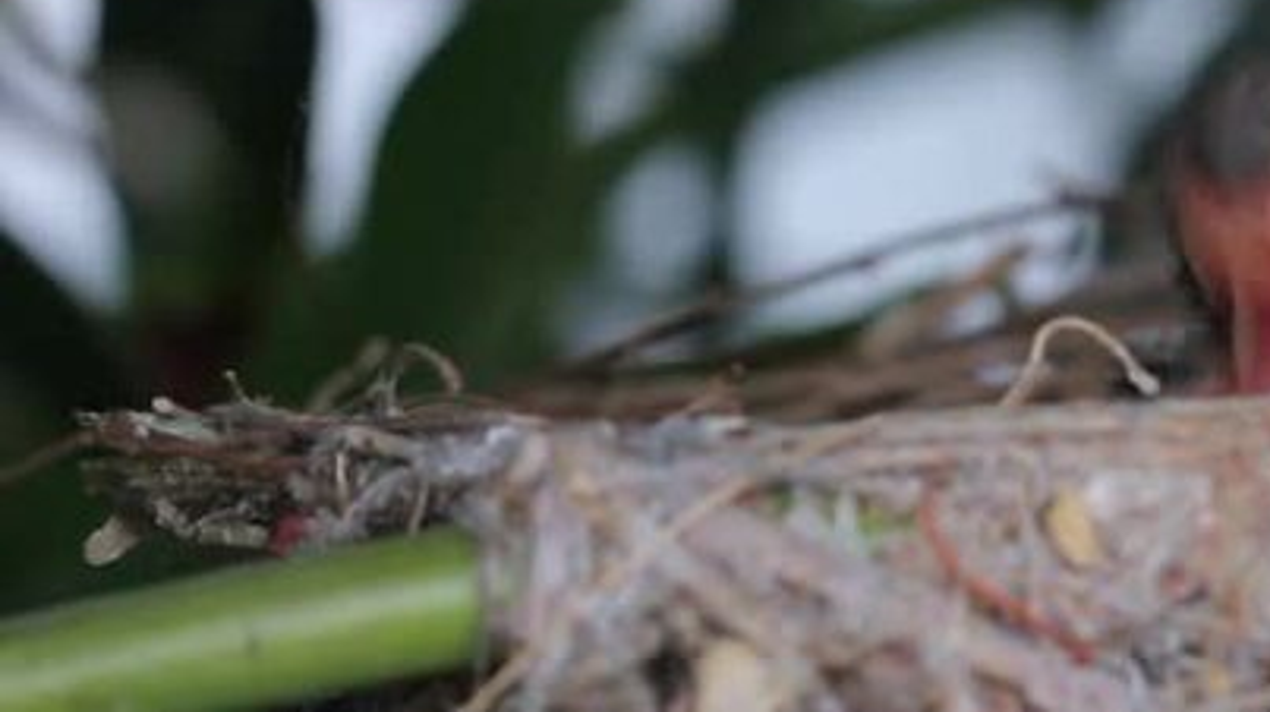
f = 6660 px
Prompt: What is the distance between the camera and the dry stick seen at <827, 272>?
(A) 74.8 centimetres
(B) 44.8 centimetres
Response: B

